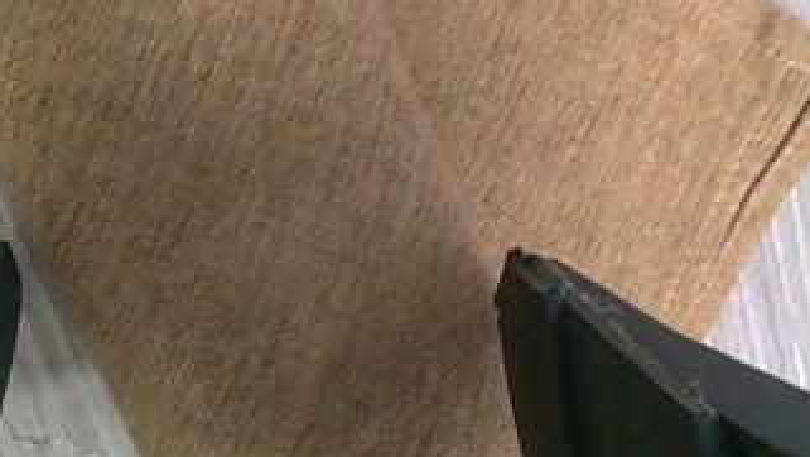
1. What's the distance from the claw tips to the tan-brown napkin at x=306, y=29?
4 centimetres
